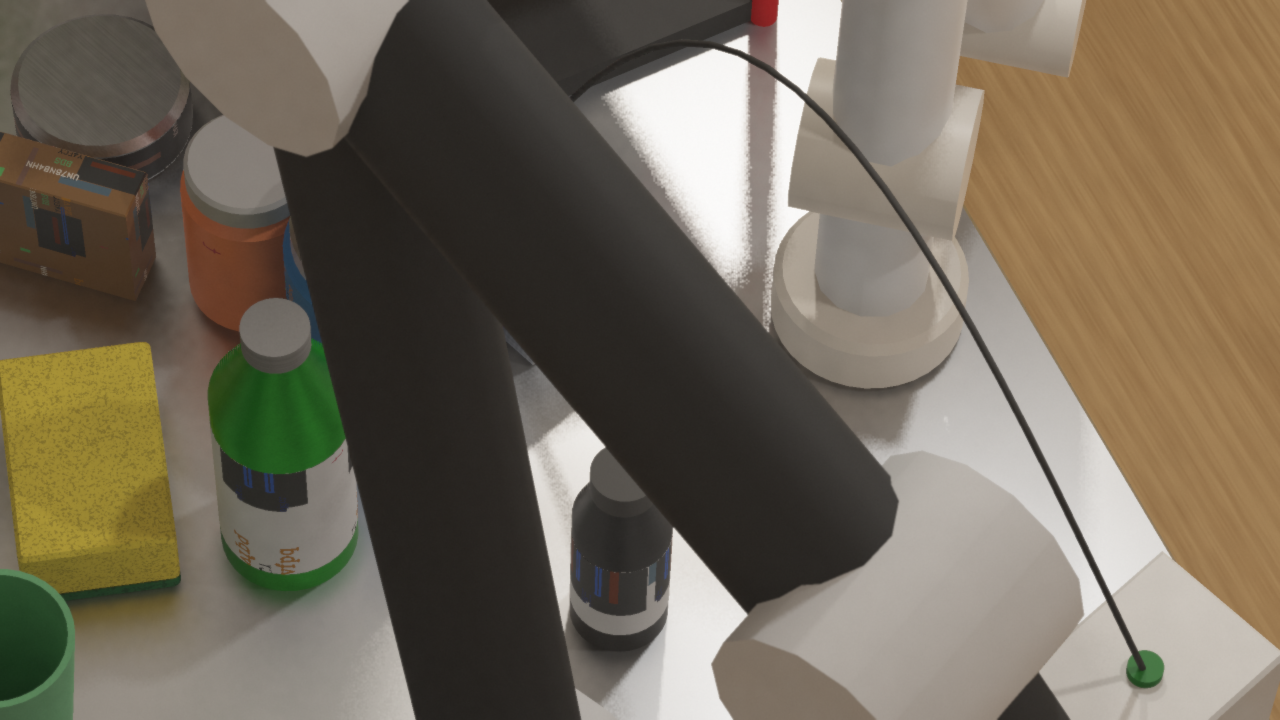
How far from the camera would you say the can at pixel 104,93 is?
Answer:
around 2.20 m
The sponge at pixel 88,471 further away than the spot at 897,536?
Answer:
yes
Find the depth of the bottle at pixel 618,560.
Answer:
around 2.01 m
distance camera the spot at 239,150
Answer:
around 2.10 m
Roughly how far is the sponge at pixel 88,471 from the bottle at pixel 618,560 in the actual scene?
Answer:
around 0.25 m
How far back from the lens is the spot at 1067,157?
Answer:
around 3.20 m
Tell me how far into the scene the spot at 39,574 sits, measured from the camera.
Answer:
around 2.06 m
